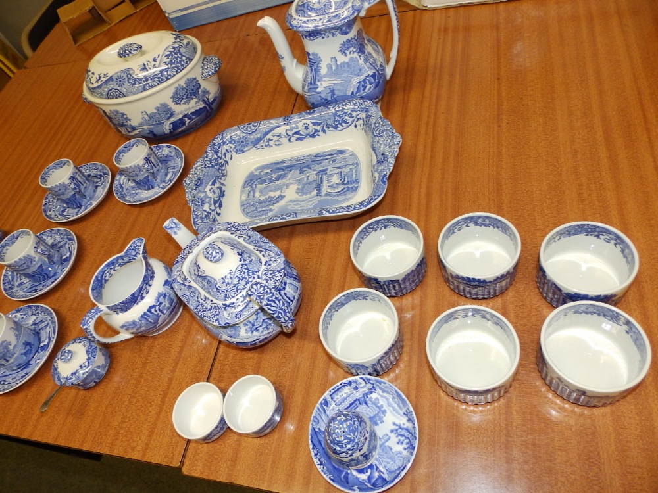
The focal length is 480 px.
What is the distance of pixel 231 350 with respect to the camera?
0.91 meters

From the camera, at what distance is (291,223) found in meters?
1.00

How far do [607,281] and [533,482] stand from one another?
13.7 inches

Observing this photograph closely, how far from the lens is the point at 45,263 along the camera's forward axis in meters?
1.10

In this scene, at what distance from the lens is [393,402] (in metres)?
0.76

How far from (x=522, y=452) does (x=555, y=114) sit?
2.38 ft

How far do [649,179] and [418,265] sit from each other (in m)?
0.47

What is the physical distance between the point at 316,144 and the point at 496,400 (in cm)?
70

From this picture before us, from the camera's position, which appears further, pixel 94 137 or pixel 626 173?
pixel 94 137

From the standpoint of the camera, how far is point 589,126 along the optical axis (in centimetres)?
101

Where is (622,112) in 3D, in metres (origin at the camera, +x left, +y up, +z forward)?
(-0.61, 0.28, 1.01)

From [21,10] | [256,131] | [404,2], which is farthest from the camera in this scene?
[21,10]

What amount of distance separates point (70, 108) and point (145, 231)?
71 cm

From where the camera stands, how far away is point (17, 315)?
1.05 meters

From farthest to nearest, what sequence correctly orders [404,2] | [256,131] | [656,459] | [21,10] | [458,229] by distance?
[21,10]
[404,2]
[256,131]
[458,229]
[656,459]

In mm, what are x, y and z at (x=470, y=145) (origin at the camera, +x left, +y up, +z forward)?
(-309, 221, 1059)

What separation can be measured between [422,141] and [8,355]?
97 cm

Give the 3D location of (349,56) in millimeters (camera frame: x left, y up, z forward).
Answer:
(-45, 423, 1077)

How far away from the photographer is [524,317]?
805mm

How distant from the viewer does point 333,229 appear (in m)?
1.01

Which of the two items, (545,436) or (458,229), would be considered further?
(458,229)

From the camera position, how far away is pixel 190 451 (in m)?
0.81

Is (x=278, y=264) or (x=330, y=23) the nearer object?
(x=278, y=264)
